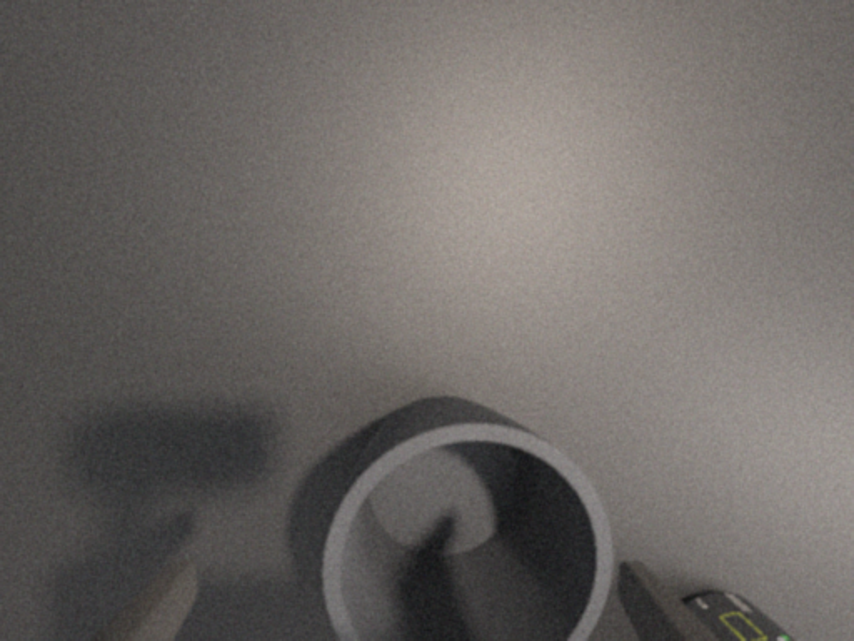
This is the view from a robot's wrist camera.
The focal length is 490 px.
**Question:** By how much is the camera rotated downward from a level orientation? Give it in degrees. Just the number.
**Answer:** 83

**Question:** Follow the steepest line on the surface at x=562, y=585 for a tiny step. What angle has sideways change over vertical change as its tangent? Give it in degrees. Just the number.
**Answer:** 5

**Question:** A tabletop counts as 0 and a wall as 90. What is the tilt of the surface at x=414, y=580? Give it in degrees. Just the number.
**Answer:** 83

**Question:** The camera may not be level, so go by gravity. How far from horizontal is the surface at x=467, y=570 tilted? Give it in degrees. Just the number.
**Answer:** 82

